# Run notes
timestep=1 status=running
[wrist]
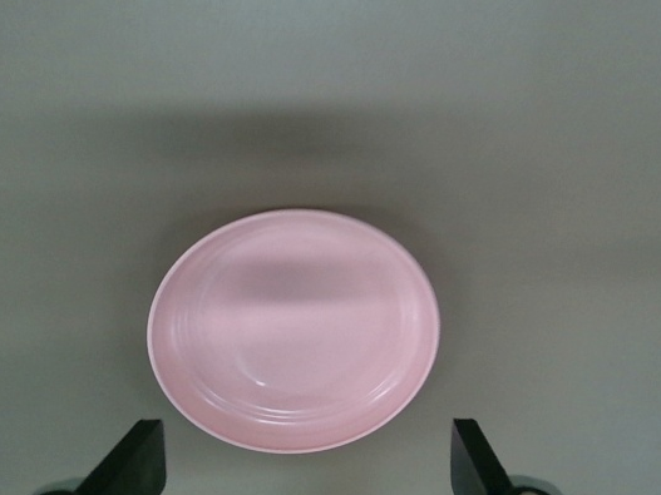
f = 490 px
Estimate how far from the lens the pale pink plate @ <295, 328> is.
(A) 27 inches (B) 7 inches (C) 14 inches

C

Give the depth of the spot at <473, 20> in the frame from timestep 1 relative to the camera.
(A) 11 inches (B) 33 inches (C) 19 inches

A

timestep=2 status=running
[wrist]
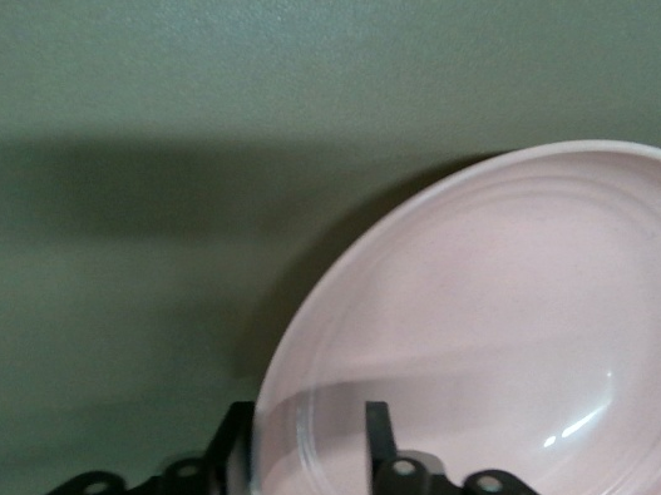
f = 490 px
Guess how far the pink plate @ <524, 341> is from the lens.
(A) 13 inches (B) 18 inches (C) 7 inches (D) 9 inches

C

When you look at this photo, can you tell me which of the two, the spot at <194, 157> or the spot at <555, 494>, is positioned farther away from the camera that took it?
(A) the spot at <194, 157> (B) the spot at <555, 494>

B

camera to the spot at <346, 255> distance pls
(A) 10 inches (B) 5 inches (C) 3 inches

B

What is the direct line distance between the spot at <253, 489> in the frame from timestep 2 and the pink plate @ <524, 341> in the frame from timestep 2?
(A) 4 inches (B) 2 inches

A

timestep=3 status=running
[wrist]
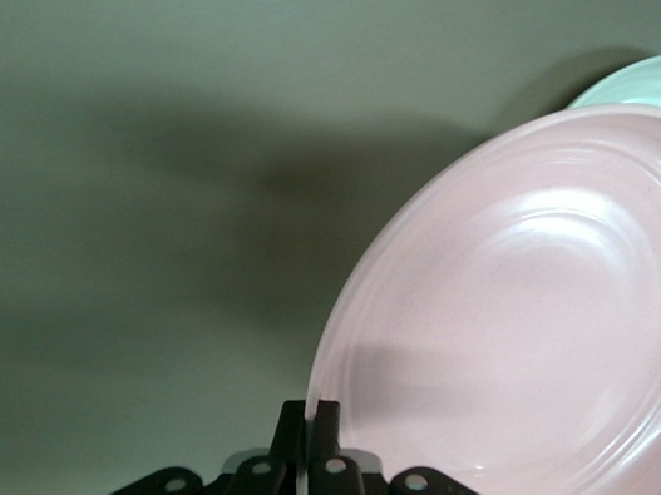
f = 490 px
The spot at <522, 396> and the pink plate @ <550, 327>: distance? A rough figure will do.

1 inch

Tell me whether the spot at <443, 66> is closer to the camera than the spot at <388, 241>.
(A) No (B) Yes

A

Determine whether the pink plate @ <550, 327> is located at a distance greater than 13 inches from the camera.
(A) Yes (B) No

B

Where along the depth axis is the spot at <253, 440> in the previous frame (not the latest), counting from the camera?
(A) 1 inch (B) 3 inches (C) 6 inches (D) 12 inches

C

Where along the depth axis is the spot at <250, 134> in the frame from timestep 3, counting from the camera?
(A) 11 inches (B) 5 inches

A

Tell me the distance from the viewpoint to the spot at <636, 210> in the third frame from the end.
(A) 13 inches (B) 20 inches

A

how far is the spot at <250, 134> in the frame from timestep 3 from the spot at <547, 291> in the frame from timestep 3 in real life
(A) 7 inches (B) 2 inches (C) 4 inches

A

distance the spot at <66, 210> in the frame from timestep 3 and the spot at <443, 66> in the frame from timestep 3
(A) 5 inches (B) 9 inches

B

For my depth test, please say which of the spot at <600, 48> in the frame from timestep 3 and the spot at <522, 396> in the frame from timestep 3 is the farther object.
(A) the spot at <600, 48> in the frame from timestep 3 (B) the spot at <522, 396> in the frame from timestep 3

A

